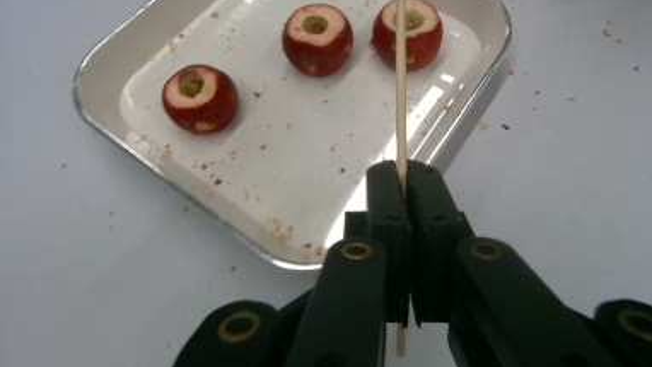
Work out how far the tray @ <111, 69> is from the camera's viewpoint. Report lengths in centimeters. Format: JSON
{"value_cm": 16.6}
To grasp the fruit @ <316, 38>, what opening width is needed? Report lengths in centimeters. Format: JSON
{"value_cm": 3.0}
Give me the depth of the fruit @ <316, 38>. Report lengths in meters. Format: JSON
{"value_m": 0.155}
